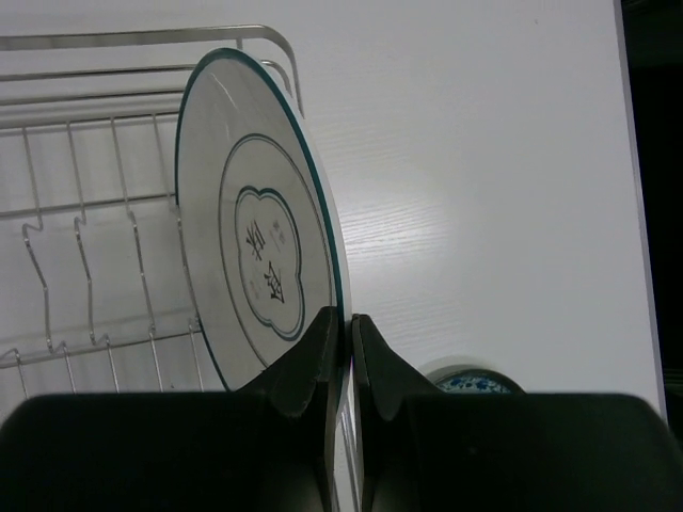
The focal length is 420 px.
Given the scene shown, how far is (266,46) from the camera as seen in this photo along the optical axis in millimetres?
354

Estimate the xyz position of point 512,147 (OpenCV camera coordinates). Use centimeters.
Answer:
(15.9, -11.1, 40.6)

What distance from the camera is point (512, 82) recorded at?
404 mm

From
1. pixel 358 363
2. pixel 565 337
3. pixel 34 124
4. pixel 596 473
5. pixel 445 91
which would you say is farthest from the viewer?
pixel 565 337

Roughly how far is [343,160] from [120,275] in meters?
0.209

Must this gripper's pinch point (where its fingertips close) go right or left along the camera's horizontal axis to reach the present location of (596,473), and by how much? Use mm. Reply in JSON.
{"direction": "right", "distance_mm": 21}

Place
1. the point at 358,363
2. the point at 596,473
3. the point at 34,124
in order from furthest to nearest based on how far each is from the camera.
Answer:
the point at 34,124 > the point at 358,363 > the point at 596,473

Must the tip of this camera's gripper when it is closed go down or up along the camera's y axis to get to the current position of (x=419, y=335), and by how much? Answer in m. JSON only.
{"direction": "down", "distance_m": 0.048}

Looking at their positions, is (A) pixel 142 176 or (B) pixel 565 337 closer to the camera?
(A) pixel 142 176

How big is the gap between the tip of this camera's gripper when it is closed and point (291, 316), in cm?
4.5

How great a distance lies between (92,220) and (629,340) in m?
0.528

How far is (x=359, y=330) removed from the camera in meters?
0.120

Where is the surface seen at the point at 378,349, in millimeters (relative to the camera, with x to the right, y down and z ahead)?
(7, 22, 104)

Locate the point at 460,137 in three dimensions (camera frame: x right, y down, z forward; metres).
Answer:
(0.105, -0.117, 0.394)

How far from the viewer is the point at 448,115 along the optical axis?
15.39 inches

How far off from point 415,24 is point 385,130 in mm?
103

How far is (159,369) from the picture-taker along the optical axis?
34.5cm

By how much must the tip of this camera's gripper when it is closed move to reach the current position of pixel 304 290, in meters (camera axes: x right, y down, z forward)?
(-0.016, -0.009, 0.026)

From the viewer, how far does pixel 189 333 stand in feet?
1.140

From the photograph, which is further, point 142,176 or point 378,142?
point 378,142

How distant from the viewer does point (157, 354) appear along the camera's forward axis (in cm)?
34.5

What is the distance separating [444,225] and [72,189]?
315mm

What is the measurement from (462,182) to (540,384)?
0.717ft

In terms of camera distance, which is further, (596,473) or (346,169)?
(346,169)

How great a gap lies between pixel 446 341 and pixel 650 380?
9.72 inches

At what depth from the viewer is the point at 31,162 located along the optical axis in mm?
320

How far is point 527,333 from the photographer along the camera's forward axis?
41.7 centimetres
